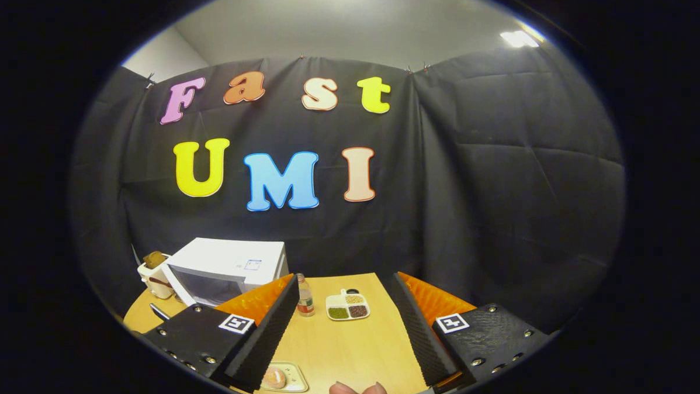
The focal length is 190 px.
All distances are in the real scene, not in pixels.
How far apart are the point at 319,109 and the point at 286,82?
255 millimetres

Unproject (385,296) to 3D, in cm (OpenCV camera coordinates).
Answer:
(14.1, 43.5, 61.9)

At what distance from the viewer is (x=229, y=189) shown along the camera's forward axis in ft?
2.224

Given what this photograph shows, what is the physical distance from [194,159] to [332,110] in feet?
2.293

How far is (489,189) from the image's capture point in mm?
605

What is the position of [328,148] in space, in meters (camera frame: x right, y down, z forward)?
(-0.096, -0.244, 0.796)

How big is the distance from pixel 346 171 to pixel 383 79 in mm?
681

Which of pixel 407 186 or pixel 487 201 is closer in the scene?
pixel 487 201

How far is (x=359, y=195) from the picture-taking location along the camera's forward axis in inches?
33.45

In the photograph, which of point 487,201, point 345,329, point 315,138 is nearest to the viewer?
point 345,329

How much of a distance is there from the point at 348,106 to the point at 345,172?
0.380 m

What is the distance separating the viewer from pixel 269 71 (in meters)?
0.684

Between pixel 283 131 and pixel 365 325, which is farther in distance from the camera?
pixel 283 131

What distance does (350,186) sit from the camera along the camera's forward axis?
0.836 m

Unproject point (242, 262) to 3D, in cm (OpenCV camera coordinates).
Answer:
(-30.9, 21.4, 44.3)

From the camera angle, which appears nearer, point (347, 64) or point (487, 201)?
point (487, 201)

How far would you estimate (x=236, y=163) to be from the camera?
0.680m

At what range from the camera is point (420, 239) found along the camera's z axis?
959 mm

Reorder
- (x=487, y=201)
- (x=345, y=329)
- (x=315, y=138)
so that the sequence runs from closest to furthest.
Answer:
(x=345, y=329)
(x=487, y=201)
(x=315, y=138)

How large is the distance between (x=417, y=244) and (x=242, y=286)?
88.4 cm

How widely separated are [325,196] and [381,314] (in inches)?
22.86

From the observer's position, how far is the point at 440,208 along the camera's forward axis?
81.6 cm

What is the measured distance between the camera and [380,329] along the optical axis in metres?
0.446
